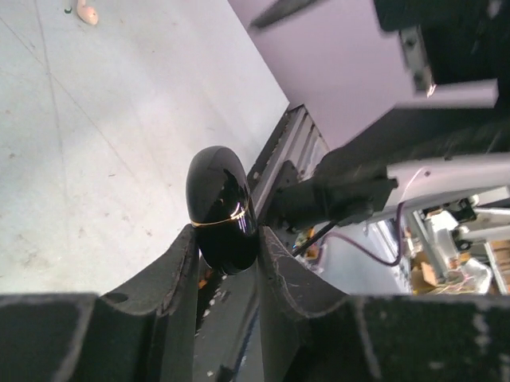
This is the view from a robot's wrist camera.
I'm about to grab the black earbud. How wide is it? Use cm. That'd be about 2.3cm.
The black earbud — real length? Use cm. close to 5.0cm
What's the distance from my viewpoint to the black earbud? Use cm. Around 11.7cm.
